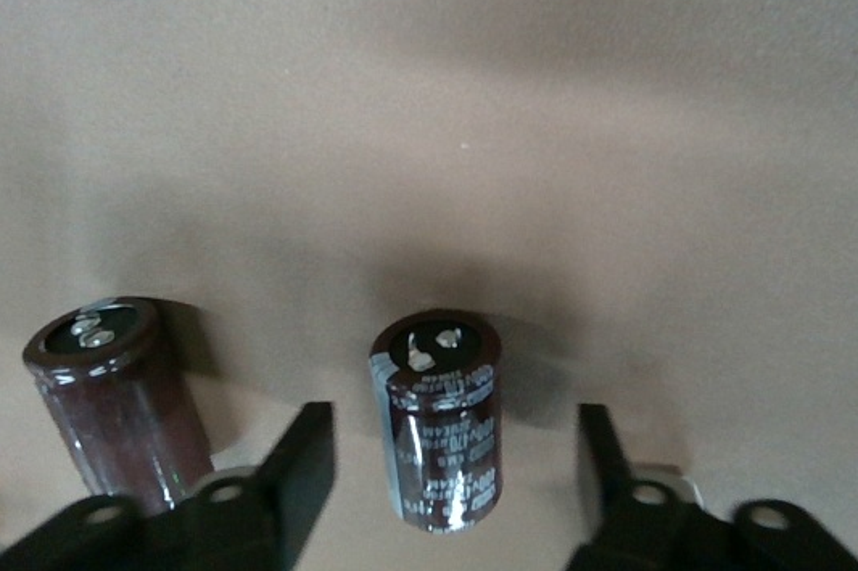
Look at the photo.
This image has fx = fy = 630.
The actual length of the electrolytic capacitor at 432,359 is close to 2.1in.
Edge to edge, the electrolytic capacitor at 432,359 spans 1.1in.
